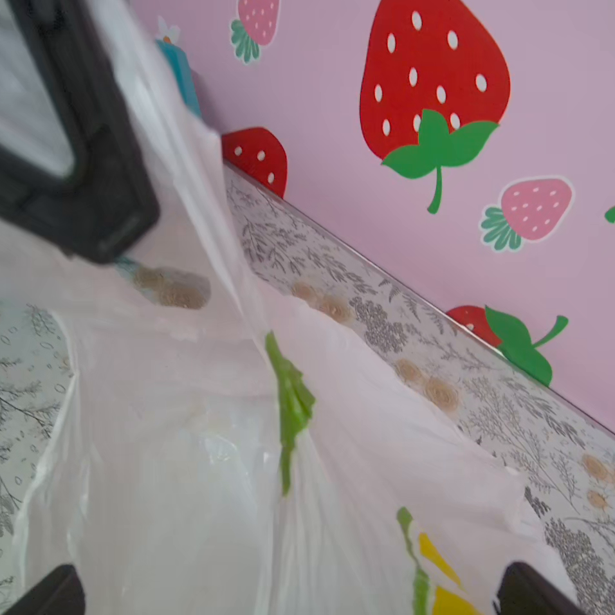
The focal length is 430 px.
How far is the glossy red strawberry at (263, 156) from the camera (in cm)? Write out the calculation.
True size ≈ 11.1 cm
Edges: (229, 133), (287, 172)
Apparent size = √((287 - 229)² + (172 - 133)²) = 70 px
Depth = focal length · true size / apparent size = 430 · 11.1 / 70 = 68.2 cm
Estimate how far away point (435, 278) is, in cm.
57.3
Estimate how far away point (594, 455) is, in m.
0.47
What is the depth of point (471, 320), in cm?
57.0
